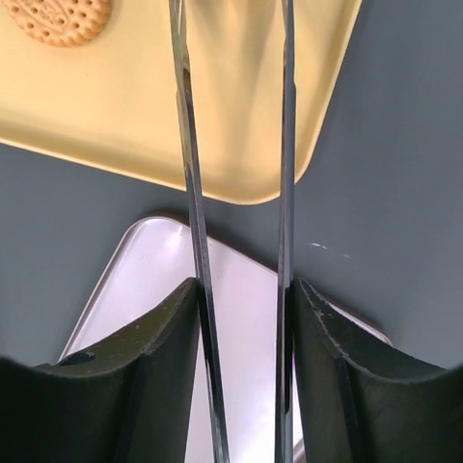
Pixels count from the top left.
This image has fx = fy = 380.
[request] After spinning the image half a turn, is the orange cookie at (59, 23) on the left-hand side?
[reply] no
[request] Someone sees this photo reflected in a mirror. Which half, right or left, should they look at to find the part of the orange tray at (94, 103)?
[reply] right
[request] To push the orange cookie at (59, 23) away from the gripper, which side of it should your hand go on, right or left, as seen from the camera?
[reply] right
